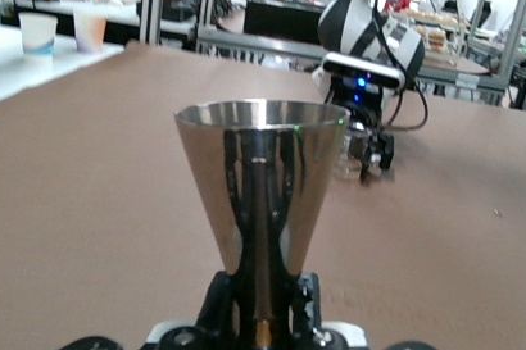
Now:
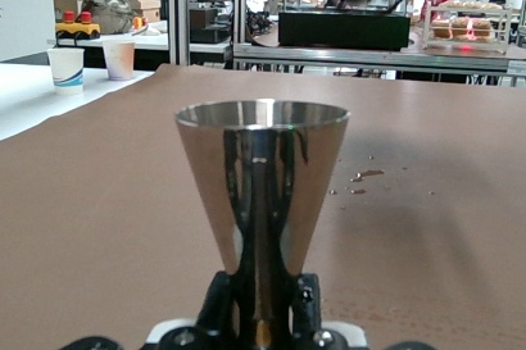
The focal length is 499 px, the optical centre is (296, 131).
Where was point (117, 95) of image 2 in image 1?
[90, 70]
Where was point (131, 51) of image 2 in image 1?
[103, 25]
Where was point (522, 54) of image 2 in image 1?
[471, 68]
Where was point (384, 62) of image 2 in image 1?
hidden
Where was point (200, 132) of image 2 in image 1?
moved
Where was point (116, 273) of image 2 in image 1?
[117, 248]
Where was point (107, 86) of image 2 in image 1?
[75, 58]
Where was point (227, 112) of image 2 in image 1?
moved
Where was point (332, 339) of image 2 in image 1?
on the gripper
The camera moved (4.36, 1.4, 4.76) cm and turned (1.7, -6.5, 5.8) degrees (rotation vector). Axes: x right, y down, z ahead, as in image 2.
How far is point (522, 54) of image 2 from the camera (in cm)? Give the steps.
Match in image 1: (471, 68)
Lens distortion: small
Corrected for the turn = (471, 68) rotated by (-1.7, 6.5, -5.8) degrees = (530, 59)
Disparity in x = 530 - 522 = 8 px, too small to triangulate
Estimated depth ≈ 190.3 cm
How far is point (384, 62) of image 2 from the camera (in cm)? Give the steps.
Match in image 1: hidden, so can't triangulate
Estimated depth ≈ 181.0 cm
